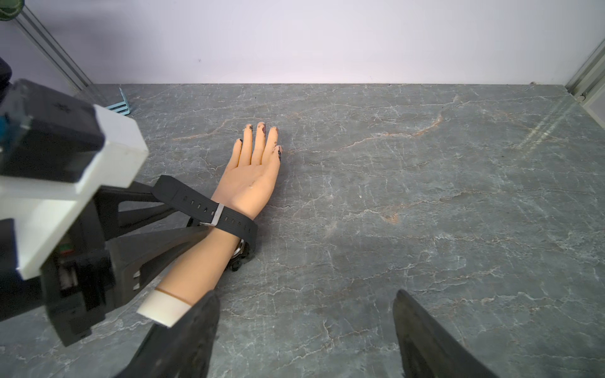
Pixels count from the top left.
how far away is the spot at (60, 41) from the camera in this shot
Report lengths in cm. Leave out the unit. 54.1
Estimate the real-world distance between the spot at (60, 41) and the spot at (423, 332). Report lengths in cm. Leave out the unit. 90.3
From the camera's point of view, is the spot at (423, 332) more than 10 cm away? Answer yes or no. No
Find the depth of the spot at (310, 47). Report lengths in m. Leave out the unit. 0.436
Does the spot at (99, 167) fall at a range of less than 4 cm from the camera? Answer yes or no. No
